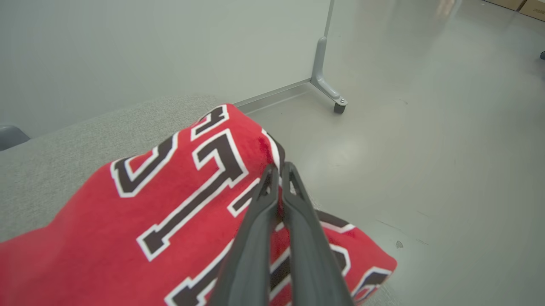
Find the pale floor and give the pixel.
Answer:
(426, 148)

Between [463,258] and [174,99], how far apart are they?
70.5 cm

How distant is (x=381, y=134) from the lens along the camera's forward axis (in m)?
0.77

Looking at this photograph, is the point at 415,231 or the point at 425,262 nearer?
the point at 425,262

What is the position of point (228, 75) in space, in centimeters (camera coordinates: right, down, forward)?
(-13.6, -24.5, 67.1)

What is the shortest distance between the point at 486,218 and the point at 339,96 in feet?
2.00

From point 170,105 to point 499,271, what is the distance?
0.78m

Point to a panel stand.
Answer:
(325, 87)

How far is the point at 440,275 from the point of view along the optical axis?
446mm

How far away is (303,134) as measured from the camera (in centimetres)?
81.5

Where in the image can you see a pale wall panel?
(148, 50)

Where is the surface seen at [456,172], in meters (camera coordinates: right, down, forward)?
(0.568, 0.063, 0.628)

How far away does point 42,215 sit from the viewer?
190 millimetres

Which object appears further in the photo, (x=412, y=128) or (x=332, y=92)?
(x=332, y=92)

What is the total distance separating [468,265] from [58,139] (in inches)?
31.84

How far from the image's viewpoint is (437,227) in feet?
1.71

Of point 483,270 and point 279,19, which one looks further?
point 279,19

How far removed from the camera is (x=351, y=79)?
0.99 m

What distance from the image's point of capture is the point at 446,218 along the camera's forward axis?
0.54 metres

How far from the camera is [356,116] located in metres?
0.87
